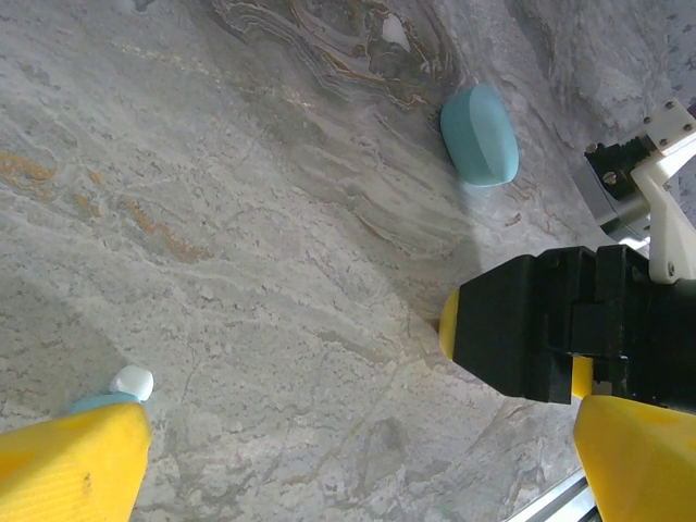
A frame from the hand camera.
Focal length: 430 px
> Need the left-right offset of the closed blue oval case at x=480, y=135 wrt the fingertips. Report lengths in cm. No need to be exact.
7 cm to the right
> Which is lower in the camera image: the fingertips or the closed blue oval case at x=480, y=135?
the fingertips
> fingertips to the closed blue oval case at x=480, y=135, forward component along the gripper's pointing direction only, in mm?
175 mm
